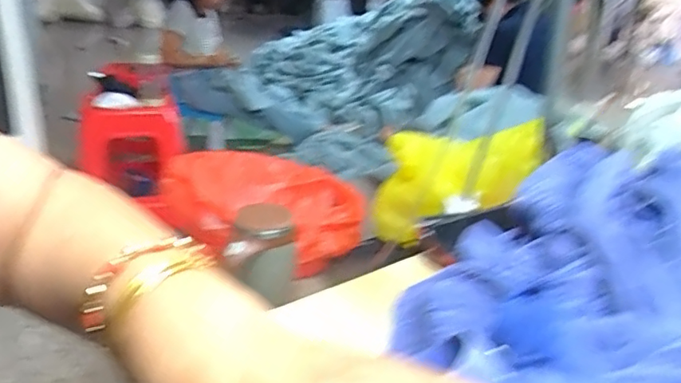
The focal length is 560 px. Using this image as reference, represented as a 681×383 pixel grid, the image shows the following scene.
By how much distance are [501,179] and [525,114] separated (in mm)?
410

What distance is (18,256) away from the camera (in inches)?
11.45

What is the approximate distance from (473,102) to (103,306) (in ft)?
3.345

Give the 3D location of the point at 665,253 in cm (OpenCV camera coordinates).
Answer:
(23.4, 4.4, 40.1)

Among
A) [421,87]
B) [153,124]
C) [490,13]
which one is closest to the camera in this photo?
[153,124]

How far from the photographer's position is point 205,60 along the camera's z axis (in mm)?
2775

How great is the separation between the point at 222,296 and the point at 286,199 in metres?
0.691

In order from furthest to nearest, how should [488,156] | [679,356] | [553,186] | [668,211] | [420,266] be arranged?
[488,156] → [420,266] → [553,186] → [668,211] → [679,356]

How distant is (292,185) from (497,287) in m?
0.530

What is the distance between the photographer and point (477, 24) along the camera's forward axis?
262.5 centimetres

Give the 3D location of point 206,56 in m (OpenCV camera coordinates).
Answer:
(-0.660, -0.668, 2.750)

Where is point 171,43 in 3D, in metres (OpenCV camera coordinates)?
(-0.832, -0.730, 2.746)

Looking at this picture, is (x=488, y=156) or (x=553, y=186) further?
(x=488, y=156)

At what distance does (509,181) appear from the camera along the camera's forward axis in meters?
0.761

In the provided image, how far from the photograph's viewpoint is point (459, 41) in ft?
8.891

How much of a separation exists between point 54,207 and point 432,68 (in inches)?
107.50

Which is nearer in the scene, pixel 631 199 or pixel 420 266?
pixel 631 199

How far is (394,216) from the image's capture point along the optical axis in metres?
0.912

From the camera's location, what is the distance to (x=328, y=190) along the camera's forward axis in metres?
0.892

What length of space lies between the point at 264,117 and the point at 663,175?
7.818 ft

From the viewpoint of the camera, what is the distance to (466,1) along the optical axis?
2725mm

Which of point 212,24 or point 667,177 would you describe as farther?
point 212,24

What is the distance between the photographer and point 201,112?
2.755 metres
